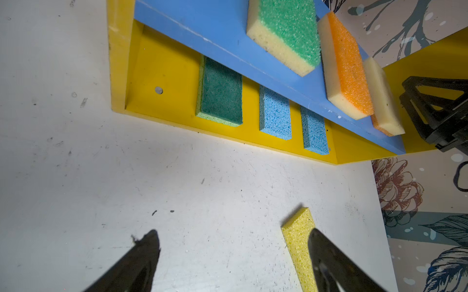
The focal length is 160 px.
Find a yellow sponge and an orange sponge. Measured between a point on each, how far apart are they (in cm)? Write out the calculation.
Yellow sponge: pixel (299, 225), depth ≈ 29.8 cm
Orange sponge: pixel (348, 94), depth ≈ 17.2 cm
Difference in the image plane ≈ 18.8 cm
Depth difference = 29.8 - 17.2 = 12.6 cm
Distance = sqrt(difference in the image plane^2 + depth difference^2) = sqrt(18.8^2 + 12.6^2) = 22.6 cm
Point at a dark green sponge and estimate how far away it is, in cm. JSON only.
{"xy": [220, 82], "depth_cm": 25.0}
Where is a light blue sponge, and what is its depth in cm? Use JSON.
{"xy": [275, 112], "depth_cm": 31.9}
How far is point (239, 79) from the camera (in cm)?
27.4
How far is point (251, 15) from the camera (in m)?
0.12
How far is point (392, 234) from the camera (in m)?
0.58
